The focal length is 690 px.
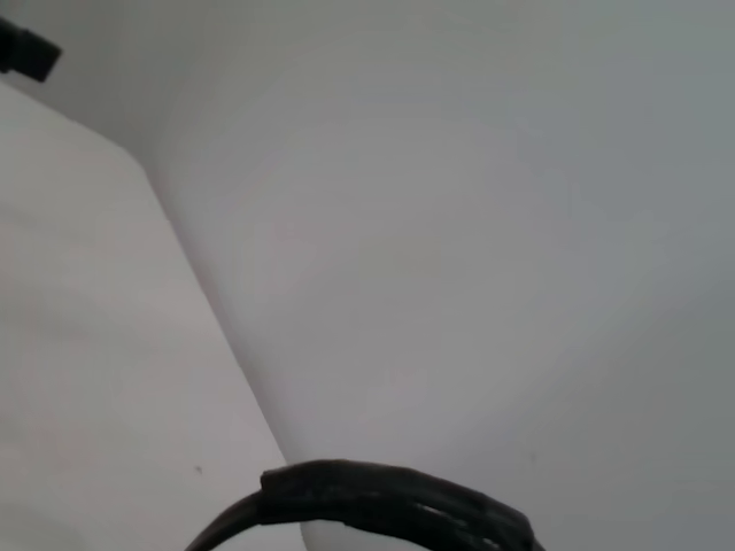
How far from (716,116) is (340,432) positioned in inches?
12.96

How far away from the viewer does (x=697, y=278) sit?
0.414 m

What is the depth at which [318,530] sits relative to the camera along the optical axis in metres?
0.498

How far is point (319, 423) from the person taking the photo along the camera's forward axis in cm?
52.6

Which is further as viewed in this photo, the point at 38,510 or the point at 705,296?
the point at 705,296

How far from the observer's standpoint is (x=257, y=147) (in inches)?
25.63

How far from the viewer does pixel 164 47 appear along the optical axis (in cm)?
78.1

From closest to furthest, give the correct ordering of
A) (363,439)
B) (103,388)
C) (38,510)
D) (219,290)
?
(38,510) → (103,388) → (363,439) → (219,290)

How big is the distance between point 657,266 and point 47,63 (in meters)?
0.349

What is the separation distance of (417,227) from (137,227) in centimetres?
24.8

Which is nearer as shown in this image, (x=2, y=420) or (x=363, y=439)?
(x=2, y=420)

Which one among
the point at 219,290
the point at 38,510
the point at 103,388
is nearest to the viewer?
the point at 38,510

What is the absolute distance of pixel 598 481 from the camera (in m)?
0.412

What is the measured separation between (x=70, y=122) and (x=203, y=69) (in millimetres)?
149

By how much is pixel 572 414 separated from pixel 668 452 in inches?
2.27

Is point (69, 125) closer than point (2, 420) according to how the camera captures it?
No

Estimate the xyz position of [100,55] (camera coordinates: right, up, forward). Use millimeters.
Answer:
(-333, 269, 850)

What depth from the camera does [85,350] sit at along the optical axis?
0.421m

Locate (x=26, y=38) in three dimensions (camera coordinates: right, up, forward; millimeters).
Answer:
(-147, 101, 296)

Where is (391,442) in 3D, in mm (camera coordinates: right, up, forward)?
(11, -117, 491)

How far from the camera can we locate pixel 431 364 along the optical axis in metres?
0.491

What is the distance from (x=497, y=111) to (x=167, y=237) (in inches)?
12.51

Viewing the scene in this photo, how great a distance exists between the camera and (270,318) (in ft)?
1.911
